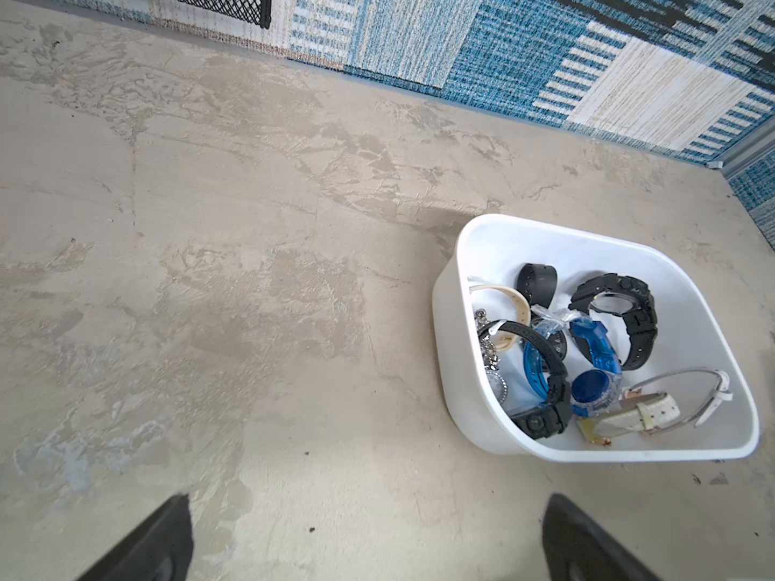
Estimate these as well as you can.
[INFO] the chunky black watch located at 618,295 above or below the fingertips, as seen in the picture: above
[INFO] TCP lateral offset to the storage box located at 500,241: right: 105mm
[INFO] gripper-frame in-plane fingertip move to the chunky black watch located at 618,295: right: 220mm, down: 49mm
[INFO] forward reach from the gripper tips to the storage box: 218mm
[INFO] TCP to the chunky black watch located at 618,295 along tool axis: 225mm
